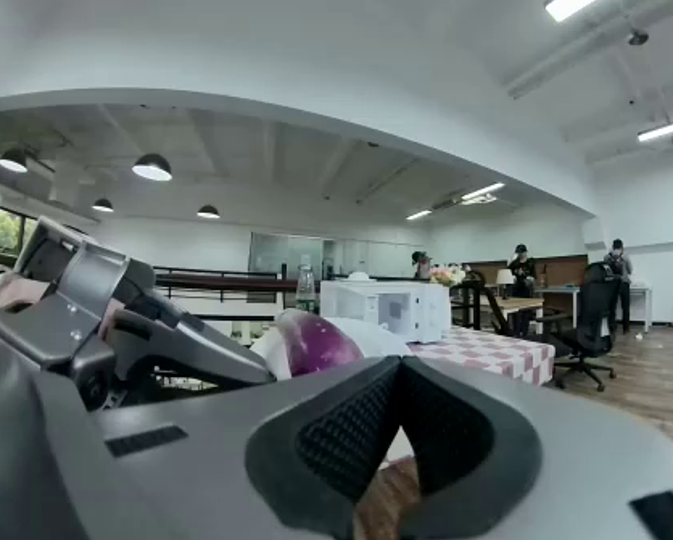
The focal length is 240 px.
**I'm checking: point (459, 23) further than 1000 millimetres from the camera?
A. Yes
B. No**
A.

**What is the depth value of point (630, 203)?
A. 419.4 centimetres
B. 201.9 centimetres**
B.

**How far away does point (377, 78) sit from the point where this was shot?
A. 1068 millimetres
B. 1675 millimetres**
B.

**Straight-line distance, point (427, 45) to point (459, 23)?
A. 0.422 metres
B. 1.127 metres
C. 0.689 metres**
A.

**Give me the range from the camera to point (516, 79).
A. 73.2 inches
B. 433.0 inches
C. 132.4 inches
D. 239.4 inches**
A.

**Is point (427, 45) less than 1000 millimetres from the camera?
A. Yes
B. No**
B.

